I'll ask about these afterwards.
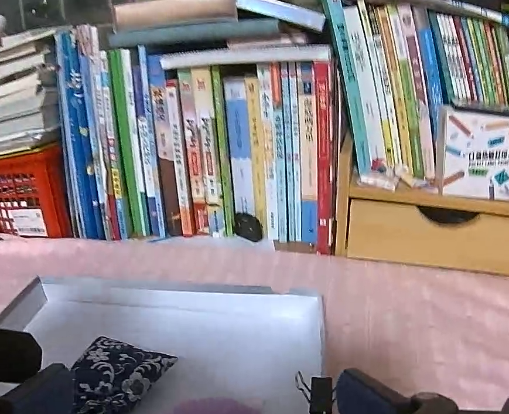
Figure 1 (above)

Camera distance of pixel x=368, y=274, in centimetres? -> Roughly 47.9 cm.
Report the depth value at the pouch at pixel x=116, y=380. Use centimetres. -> Roughly 28.5 cm.
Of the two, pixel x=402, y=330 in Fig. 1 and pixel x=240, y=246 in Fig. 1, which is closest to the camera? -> Pixel x=402, y=330 in Fig. 1.
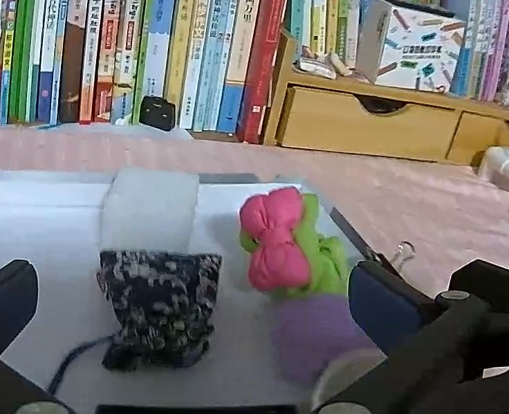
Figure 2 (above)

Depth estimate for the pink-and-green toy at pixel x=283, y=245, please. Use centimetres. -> Roughly 31.0 cm.
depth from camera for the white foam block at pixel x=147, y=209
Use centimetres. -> Roughly 34.3 cm.
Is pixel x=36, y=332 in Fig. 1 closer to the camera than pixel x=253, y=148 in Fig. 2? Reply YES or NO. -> YES.
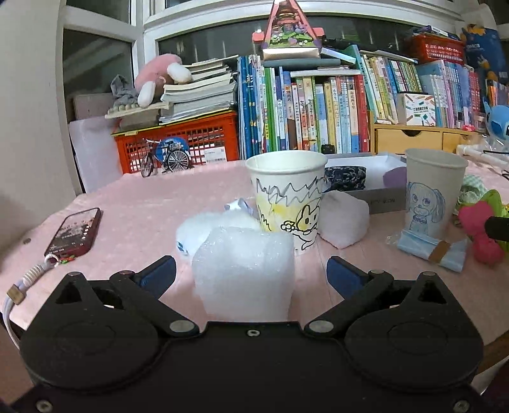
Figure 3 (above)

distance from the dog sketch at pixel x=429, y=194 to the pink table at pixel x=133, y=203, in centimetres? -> Roughly 46.1 cm.
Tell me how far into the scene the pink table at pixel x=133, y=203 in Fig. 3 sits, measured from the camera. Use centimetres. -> Roughly 41.5 cm.
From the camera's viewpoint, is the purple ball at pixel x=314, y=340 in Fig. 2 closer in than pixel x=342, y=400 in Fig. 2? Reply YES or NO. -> NO.
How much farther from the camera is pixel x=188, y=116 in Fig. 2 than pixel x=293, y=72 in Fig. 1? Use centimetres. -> 9.1 cm.
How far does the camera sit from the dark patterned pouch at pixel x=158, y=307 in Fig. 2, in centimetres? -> Roughly 28.0 cm.
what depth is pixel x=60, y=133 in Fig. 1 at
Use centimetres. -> Roughly 54.4 cm.
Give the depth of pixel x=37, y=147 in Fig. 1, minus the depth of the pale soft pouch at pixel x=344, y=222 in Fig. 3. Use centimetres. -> 29.7 cm.
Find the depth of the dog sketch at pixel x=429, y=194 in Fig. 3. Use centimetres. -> Roughly 18.4 cm.
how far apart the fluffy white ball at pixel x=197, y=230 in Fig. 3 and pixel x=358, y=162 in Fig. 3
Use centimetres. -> Roughly 39.2 cm.
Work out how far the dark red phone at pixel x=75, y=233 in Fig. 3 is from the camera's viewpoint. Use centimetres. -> Roughly 28.7 cm.
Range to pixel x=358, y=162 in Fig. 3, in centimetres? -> Roughly 47.2 cm.
